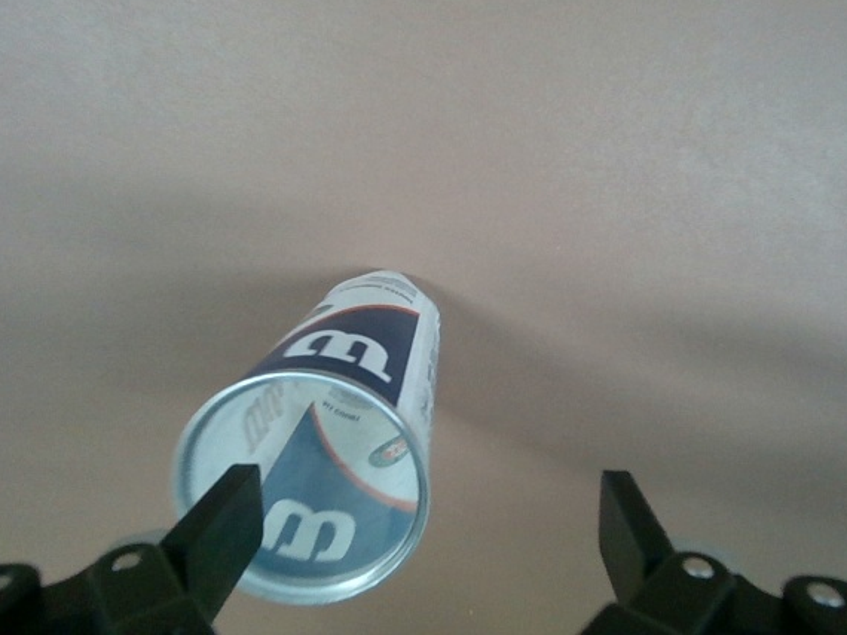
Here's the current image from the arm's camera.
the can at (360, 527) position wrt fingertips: 2.6cm to the left; 2.1cm down; 2.6cm forward
